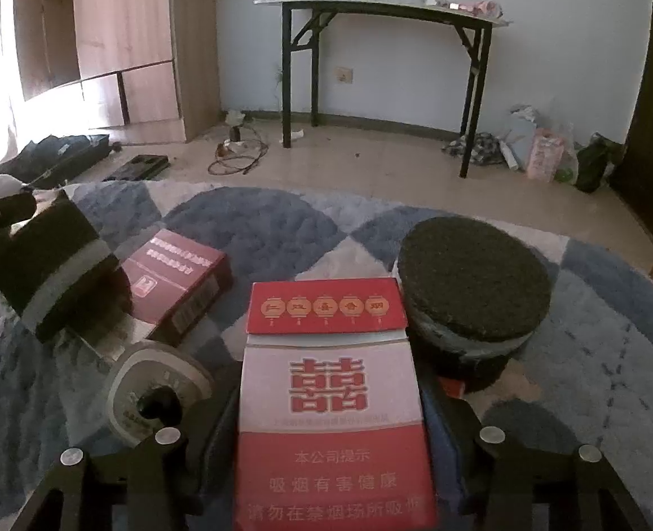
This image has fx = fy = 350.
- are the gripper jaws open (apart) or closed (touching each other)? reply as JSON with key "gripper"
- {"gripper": "open"}
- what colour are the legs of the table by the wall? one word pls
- black
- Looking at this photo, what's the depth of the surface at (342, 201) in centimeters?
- 28.8 centimetres
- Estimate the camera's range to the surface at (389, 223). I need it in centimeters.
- 26.4 centimetres
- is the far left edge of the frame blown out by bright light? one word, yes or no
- yes
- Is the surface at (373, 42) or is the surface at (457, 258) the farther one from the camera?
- the surface at (373, 42)
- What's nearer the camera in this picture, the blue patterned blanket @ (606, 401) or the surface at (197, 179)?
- the blue patterned blanket @ (606, 401)
